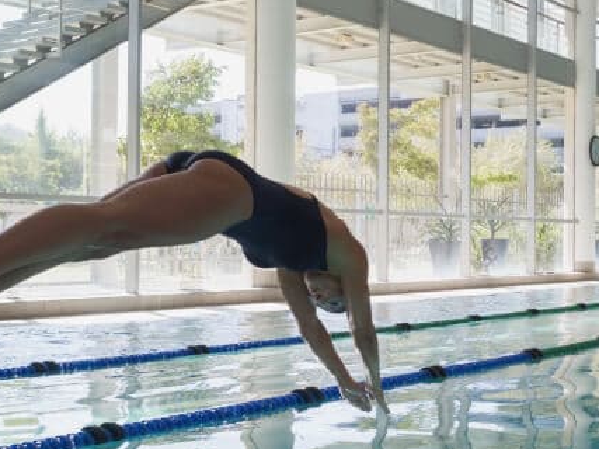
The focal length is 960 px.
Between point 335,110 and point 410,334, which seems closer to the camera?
point 410,334

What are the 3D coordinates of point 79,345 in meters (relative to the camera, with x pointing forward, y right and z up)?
(6.56, -1.51, -0.83)

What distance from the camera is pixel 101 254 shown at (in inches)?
115

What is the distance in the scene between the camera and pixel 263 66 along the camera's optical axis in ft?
36.0

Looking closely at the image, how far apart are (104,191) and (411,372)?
18.1 feet

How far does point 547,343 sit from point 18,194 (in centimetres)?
499

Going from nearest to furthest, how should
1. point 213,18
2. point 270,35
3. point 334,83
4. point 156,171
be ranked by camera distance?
point 156,171
point 270,35
point 213,18
point 334,83

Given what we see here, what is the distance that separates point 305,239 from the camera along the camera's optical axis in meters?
3.08

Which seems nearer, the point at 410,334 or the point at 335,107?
the point at 410,334

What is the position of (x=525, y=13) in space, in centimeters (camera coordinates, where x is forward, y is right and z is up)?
(1658, 390, 364)

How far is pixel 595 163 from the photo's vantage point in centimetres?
1779

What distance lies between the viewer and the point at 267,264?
10.8 ft

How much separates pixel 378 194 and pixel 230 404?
359 inches

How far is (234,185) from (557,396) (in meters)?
2.63

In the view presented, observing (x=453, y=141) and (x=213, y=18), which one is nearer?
(x=213, y=18)

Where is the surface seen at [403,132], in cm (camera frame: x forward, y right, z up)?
(1910, 207, 183)

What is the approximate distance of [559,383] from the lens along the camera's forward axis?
5.22 metres

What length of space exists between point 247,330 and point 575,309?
13.5 ft

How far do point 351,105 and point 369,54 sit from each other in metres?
3.41

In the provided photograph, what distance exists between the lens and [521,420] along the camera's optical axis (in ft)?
13.6

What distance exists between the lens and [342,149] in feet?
54.0

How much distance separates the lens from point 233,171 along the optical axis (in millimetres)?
2902

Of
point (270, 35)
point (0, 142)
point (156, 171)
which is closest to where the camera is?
point (156, 171)
